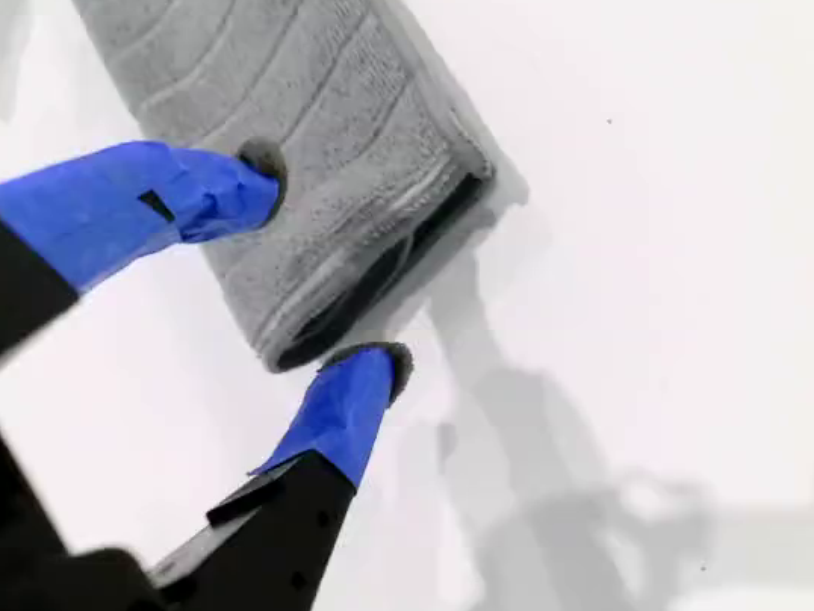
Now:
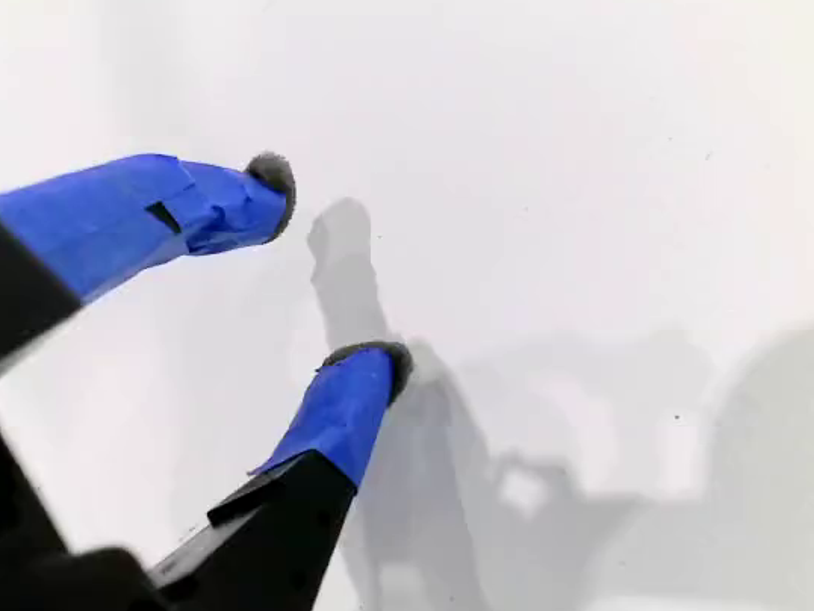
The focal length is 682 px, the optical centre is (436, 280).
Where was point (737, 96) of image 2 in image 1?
[641, 317]
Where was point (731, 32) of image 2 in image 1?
[624, 278]
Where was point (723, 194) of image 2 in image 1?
[655, 384]
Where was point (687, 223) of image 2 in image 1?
[638, 407]
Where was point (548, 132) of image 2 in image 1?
[521, 360]
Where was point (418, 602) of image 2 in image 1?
out of view
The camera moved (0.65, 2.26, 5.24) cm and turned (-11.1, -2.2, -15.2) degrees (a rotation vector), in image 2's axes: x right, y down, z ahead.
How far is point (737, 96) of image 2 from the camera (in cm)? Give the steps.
In image 1: (641, 317)
Lens distortion: small
Corrected for the turn = (641, 317) rotated by (11.1, 2.2, 15.2) degrees = (670, 242)
Disparity in y = 242 - 96 = 146 px
Pixels from centre = 242 - 280 = -38 px
Depth = (focal length * move down - pixels from centre * move ahead) / disparity = (682 * 2.26 - (-38) * 5.24) / 146 = (1541.32 - (-199.12)) / 146 = 1740.44 / 146 = 11.9 cm
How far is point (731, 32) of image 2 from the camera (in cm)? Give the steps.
In image 1: (624, 278)
Lens distortion: small
Corrected for the turn = (624, 278) rotated by (11.1, 2.2, 15.2) degrees = (666, 200)
Disparity in y = 200 - 32 = 168 px
Pixels from centre = 200 - 280 = -80 px
Depth = (focal length * move down - pixels from centre * move ahead) / disparity = (682 * 2.26 - (-80) * 5.24) / 168 = (1541.32 - (-419.2)) / 168 = 1960.52 / 168 = 11.7 cm
